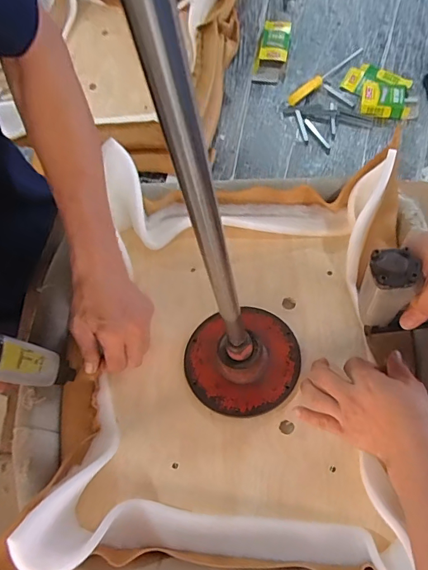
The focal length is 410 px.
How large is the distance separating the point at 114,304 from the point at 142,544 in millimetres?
273

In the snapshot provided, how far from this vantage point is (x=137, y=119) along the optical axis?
1.071 m

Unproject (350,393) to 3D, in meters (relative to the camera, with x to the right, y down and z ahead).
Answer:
(0.146, 0.118, 0.414)

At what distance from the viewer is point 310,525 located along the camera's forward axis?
415 mm

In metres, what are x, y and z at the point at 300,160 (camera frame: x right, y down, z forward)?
(0.227, -0.295, 1.107)

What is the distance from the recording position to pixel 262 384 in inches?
19.60

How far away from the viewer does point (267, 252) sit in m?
0.612

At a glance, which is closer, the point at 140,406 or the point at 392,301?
the point at 392,301

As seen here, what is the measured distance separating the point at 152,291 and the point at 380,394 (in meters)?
0.343

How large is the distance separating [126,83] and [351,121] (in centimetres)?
56.2

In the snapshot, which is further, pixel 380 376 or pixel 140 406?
pixel 140 406

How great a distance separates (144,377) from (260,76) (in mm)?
988

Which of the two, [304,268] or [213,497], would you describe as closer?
[213,497]

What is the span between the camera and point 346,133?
112.8 cm

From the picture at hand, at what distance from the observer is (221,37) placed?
1.254 meters

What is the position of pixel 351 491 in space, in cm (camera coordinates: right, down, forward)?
(16.1, 24.5, 43.2)

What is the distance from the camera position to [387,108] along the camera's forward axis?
111.1cm

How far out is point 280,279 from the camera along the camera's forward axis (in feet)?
1.919

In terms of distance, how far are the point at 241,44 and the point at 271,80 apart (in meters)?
0.156

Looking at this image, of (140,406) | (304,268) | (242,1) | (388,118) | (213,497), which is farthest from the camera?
(242,1)

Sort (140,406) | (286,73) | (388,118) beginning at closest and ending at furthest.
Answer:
(140,406) < (388,118) < (286,73)

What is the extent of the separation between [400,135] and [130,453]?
1.014 meters

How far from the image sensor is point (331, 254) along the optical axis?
0.597m
